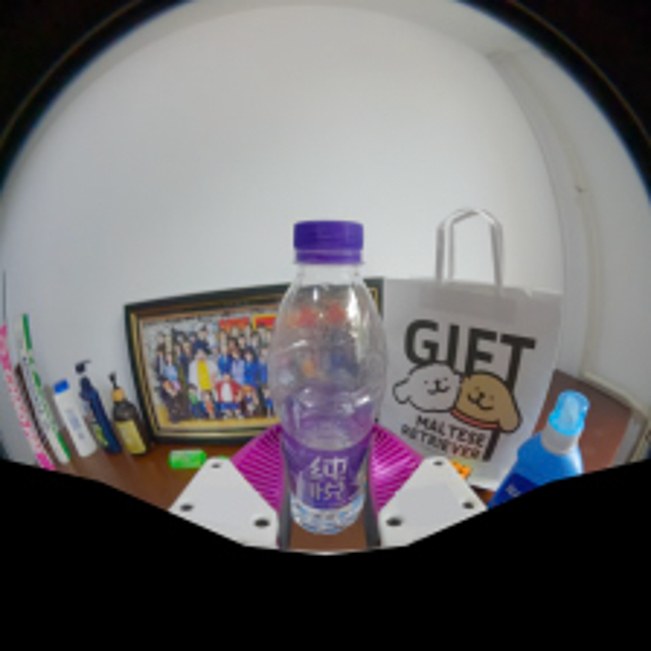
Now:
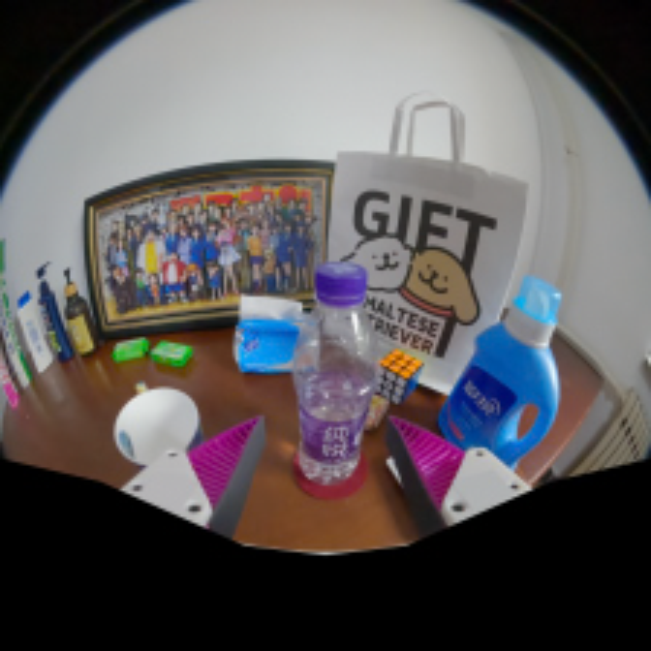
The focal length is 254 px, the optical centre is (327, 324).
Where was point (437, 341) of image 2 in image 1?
[484, 449]
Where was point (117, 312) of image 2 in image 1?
[169, 421]
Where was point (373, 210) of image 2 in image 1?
[423, 338]
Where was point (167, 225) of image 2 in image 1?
[217, 345]
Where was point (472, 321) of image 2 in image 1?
[514, 429]
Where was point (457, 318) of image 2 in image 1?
[501, 428]
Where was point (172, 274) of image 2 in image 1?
[227, 393]
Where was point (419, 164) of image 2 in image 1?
[465, 291]
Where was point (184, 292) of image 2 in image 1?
[239, 410]
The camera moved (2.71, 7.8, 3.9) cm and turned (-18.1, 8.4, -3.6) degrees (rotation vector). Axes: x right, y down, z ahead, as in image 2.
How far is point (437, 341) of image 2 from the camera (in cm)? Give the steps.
Match in image 1: (484, 449)
Lens distortion: too large to triangulate
Estimated depth ~ 35.1 cm
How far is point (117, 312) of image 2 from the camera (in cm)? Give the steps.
Match in image 1: (169, 421)
Lens distortion: too large to triangulate
Estimated depth ~ 43.0 cm
